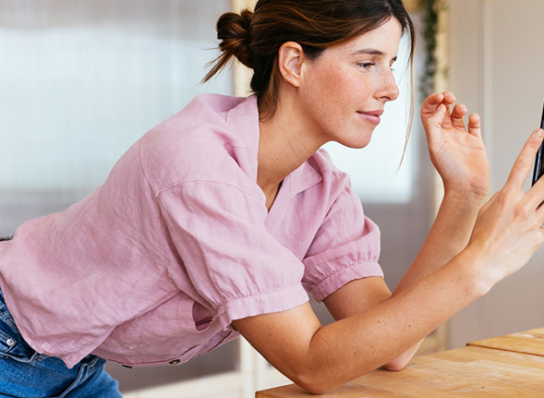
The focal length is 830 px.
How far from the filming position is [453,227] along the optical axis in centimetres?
137

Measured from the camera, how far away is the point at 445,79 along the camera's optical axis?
4.32 metres

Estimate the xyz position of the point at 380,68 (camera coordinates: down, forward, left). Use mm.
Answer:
(-210, 1325, -175)

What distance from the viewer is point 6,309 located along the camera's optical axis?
1.33 meters

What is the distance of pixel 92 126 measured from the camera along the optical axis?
9.81 feet

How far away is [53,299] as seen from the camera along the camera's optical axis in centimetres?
127

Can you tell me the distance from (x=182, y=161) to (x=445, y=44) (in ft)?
11.2

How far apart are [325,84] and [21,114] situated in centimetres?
175

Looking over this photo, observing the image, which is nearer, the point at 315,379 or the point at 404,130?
the point at 315,379

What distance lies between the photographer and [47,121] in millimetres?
2865

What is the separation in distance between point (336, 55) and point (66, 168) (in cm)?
182

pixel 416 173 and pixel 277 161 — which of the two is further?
pixel 416 173

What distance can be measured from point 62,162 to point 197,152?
1866 mm

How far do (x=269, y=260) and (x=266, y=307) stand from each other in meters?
0.06

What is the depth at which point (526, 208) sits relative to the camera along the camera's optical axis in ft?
3.63

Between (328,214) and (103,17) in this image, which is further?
(103,17)

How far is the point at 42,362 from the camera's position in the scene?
1355 mm

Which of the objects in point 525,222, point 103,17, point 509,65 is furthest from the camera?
point 509,65

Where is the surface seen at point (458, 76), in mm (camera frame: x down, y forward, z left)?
(-640, 4275, -972)

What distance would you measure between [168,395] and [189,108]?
2085mm

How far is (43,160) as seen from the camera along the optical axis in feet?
9.41

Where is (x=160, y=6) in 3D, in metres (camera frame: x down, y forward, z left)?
(-0.73, 3.13, 0.42)

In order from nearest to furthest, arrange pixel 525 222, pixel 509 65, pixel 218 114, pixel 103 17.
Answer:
pixel 525 222 → pixel 218 114 → pixel 103 17 → pixel 509 65
